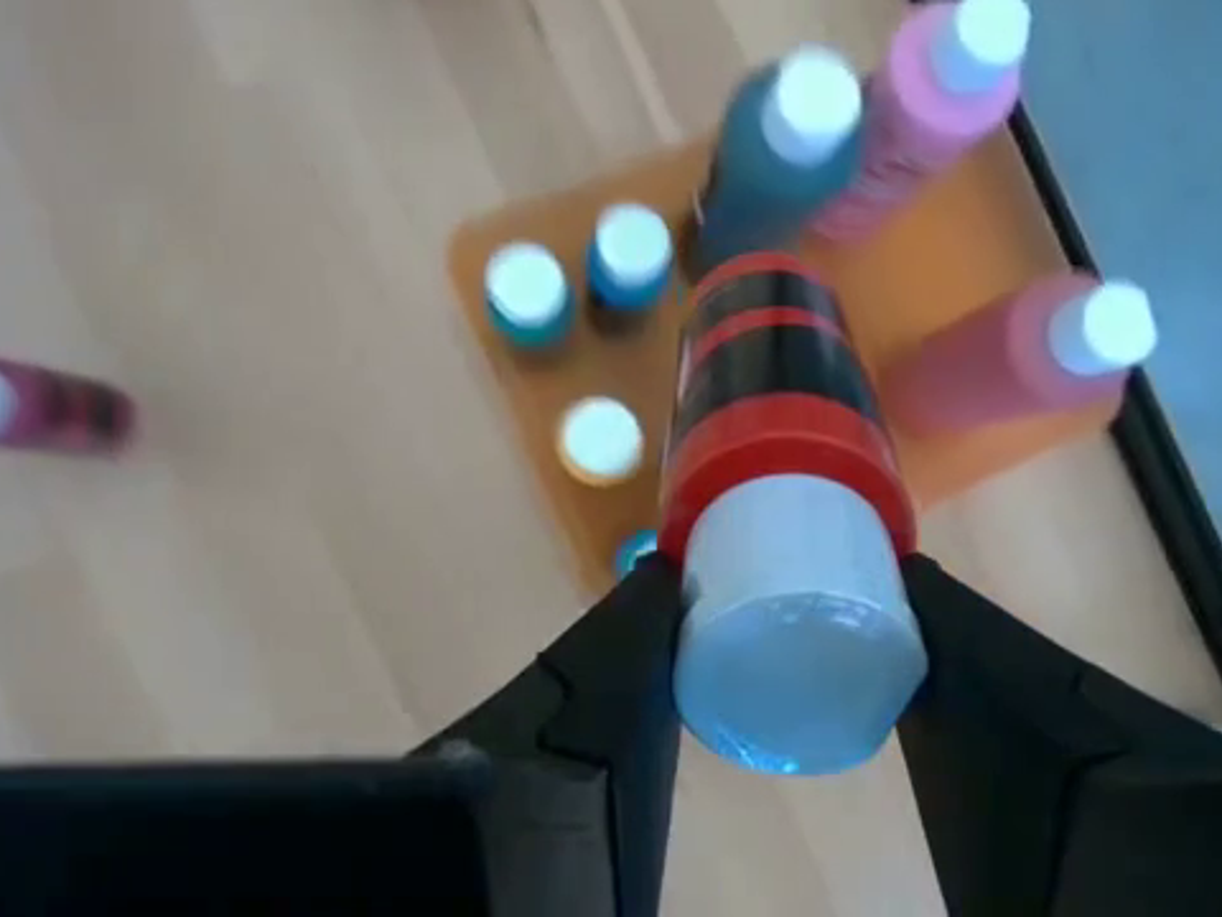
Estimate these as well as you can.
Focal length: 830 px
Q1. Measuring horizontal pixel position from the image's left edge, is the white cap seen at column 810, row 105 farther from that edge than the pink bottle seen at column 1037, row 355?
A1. no

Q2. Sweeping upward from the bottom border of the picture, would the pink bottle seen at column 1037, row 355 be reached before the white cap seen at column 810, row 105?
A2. yes

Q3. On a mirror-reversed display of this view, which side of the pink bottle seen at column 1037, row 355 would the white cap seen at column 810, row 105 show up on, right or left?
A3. right

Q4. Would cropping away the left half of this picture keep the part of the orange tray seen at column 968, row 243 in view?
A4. yes

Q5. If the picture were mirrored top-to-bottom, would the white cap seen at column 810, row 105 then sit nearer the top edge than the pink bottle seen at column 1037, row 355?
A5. no

